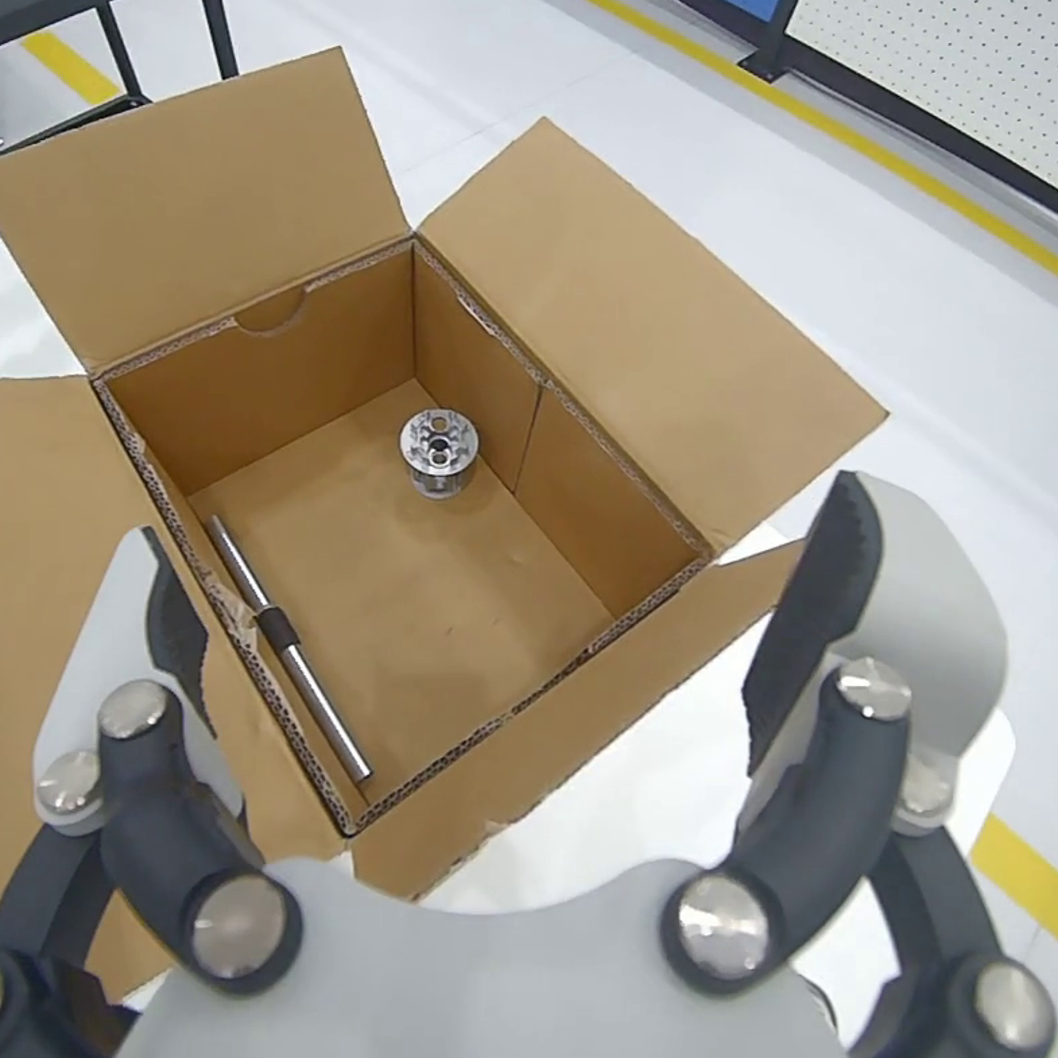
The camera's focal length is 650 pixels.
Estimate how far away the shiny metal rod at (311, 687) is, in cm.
47.1
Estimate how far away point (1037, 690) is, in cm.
114.3
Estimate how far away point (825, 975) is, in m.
0.398
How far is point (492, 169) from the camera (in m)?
0.447
